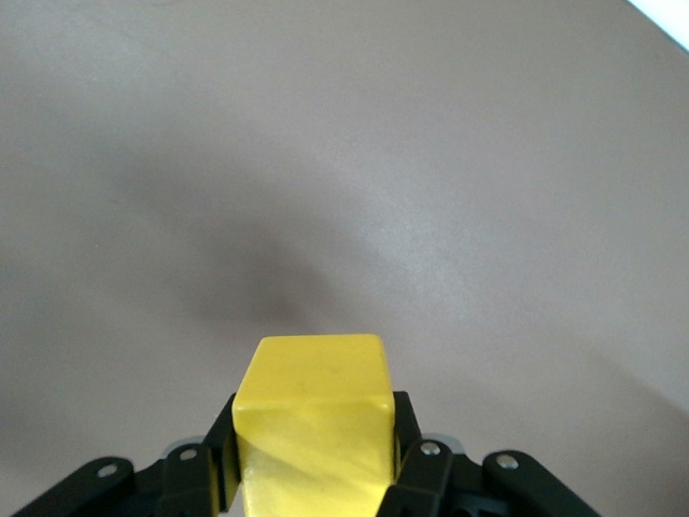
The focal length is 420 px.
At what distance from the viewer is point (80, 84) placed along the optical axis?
270mm

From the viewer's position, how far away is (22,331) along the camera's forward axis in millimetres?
289

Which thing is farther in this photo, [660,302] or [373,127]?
[660,302]

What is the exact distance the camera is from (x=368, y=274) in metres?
0.292

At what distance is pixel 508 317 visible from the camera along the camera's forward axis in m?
0.298

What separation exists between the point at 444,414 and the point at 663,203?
8.52 inches

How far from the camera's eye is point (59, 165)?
27.6 cm

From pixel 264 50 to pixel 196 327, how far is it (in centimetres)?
19.4

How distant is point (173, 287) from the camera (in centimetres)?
28.9

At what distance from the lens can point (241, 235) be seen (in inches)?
11.26

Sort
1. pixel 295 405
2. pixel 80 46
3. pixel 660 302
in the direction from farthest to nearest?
pixel 660 302 → pixel 80 46 → pixel 295 405

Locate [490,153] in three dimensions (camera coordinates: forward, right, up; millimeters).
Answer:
(284, 98, 73)

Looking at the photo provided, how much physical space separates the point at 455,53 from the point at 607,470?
326 mm

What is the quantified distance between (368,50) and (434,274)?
15.7 centimetres

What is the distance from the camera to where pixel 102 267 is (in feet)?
0.937

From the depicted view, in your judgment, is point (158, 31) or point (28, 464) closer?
point (158, 31)

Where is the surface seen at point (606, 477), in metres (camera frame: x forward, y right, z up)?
(0.315, 0.198, -0.166)

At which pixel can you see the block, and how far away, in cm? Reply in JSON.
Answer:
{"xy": [311, 416], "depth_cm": 12.7}
